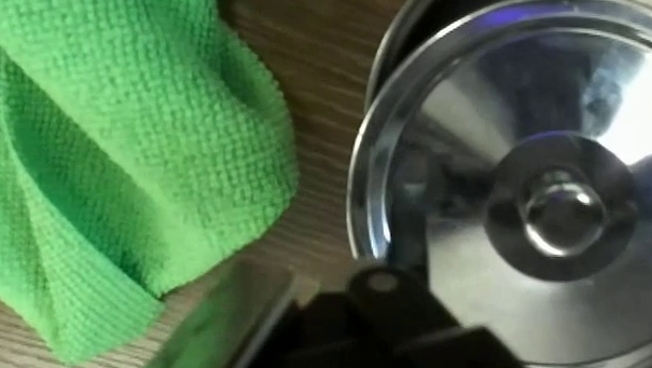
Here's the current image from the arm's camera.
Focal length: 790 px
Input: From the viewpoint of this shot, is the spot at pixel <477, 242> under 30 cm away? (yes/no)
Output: yes
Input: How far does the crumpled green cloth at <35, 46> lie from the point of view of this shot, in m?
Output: 0.174 m
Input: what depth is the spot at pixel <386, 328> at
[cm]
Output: 11.1 cm
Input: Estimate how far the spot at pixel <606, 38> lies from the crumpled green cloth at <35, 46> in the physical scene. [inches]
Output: 4.7 in
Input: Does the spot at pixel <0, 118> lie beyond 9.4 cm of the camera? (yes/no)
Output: yes
